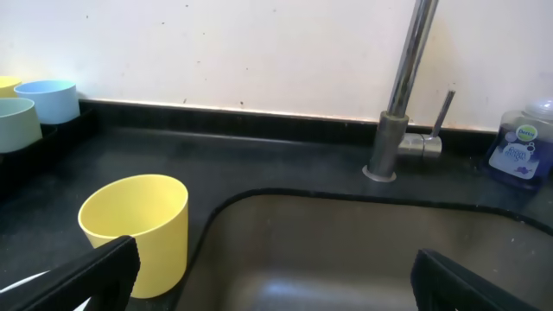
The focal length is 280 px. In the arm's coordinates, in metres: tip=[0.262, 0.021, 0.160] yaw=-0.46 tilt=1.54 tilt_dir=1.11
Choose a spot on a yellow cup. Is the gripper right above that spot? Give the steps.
Yellow cup: pixel (136, 207)
Going straight down, the gripper lands: below the picture
Gap right in the picture ≈ -0.127 m
Gap up in the picture ≈ 0.127 m
Picture right, in the arm's axes = (cos(yaw), sin(yaw)) = (cos(-0.46), sin(-0.46)) = (0.896, -0.444)
Picture up, in the arm's axes = (-sin(yaw), cos(yaw)) = (0.444, 0.896)
Move = gap right × picture right + gap up × picture up = -0.127 × (0.896, -0.444) + 0.127 × (0.444, 0.896) = (-0.057, 0.170) m
Target = tip + move = (0.262, 0.021) + (-0.057, 0.170) = (0.205, 0.191) m
Length of the move = √((-0.057)² + 0.170²) = 0.179 m
Lined up (within 0.02 m)? 0.179 ≥ 0.02, so no
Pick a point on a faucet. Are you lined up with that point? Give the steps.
Faucet: pixel (396, 142)
Going straight down, the gripper lands: below the picture
Gap right in the picture ≈ 0.159 m
Gap up in the picture ≈ 0.276 m
Picture right, in the arm's axes = (cos(yaw), sin(yaw)) = (cos(-0.46), sin(-0.46)) = (0.896, -0.444)
Picture up, in the arm's axes = (-sin(yaw), cos(yaw)) = (0.444, 0.896)
Move = gap right × picture right + gap up × picture up = 0.159 × (0.896, -0.444) + 0.276 × (0.444, 0.896) = (0.265, 0.177) m
Target = tip + move = (0.262, 0.021) + (0.265, 0.177) = (0.527, 0.198) m
Length of the move = √(0.265² + 0.177²) = 0.319 m
Lined up (within 0.02 m)? 0.319 ≥ 0.02, so no
